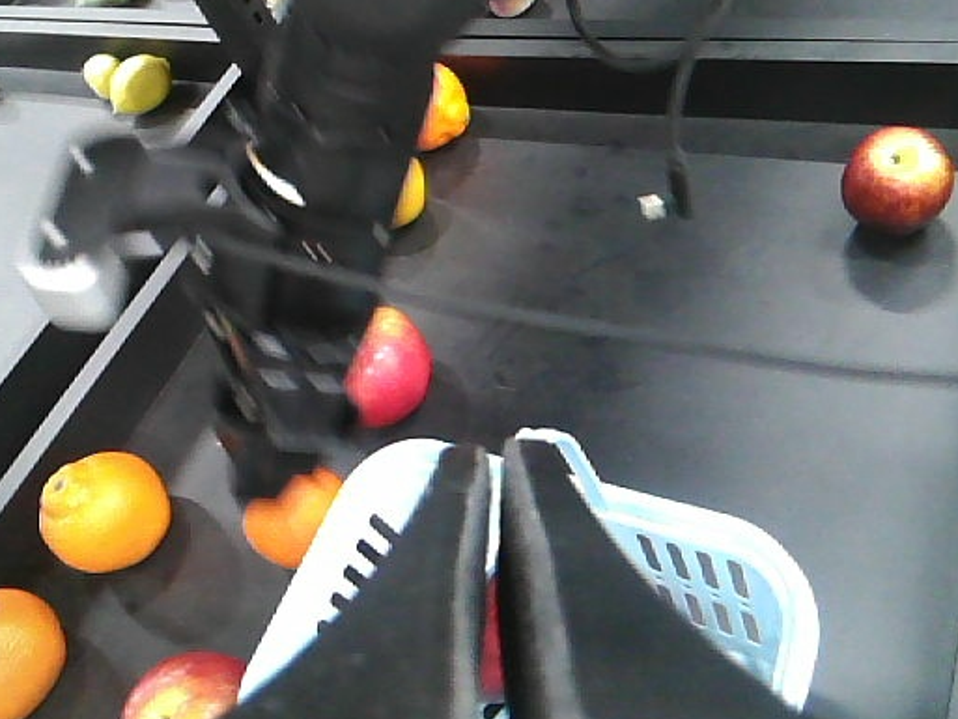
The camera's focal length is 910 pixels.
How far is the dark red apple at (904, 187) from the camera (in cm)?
64.1
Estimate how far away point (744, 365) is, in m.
0.681
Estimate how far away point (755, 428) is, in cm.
64.9
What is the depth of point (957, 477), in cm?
58.5
